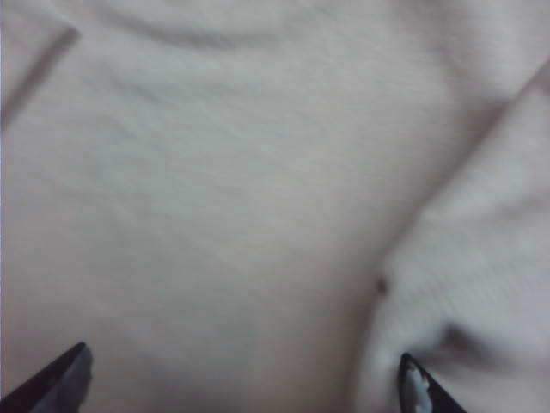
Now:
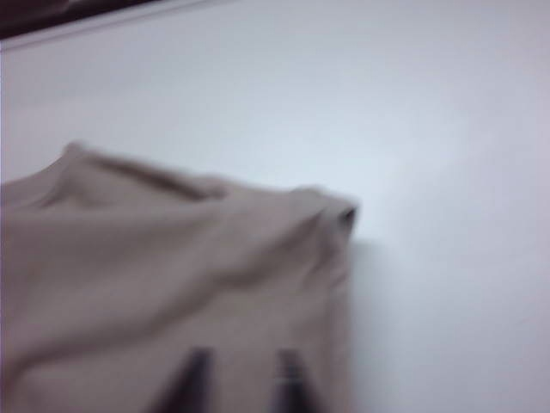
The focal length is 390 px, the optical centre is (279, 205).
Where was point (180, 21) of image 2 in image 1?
out of view
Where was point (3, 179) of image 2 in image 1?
out of view
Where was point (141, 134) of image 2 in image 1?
out of view
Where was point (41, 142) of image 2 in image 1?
out of view
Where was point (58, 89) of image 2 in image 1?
out of view
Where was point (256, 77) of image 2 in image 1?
out of view
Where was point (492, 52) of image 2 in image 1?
out of view
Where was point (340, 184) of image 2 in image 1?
out of view
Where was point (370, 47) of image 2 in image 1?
out of view
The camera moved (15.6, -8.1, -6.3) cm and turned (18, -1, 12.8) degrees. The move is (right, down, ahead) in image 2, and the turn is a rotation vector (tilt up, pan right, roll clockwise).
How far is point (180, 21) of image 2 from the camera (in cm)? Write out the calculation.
Same point in image 1: out of view, so can't triangulate
Depth ≈ 31.6 cm
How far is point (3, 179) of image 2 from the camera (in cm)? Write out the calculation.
Same point in image 1: out of view, so can't triangulate
Depth ≈ 32.2 cm
